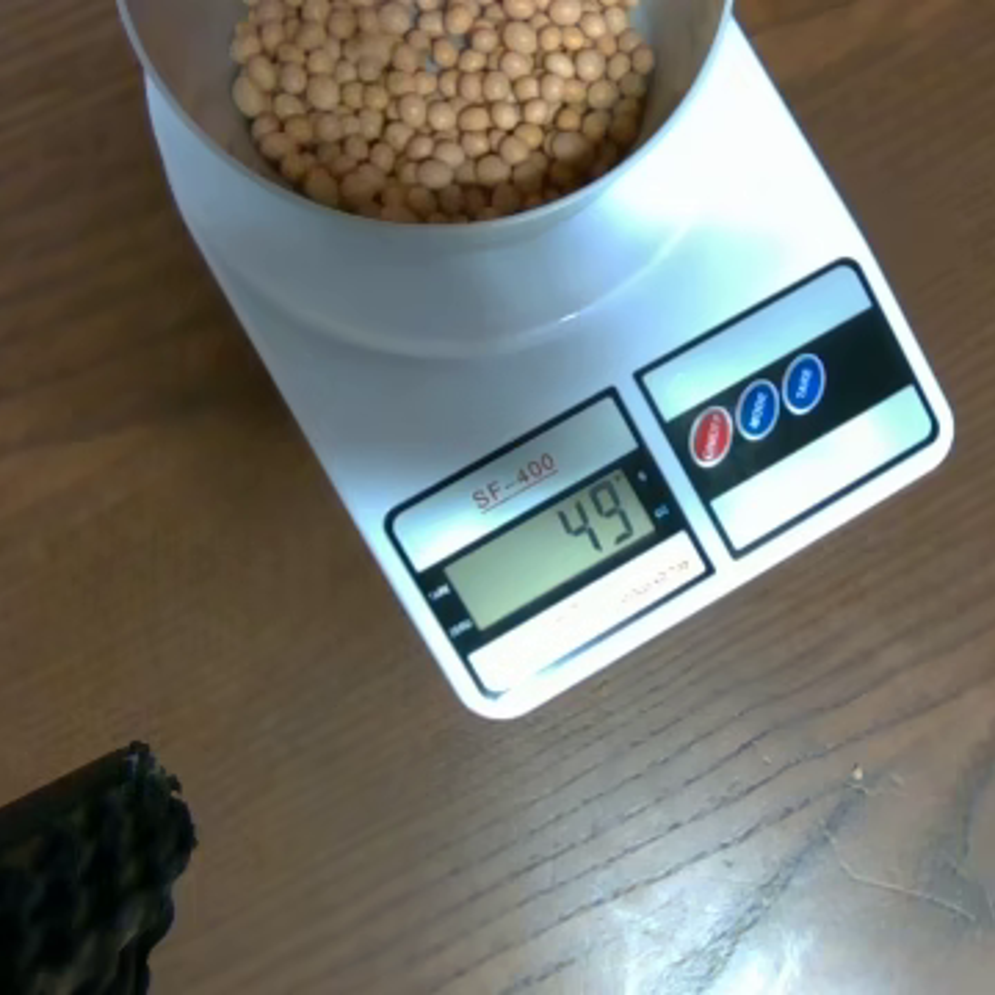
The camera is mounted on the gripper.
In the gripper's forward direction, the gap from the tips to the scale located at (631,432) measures 14 centimetres.
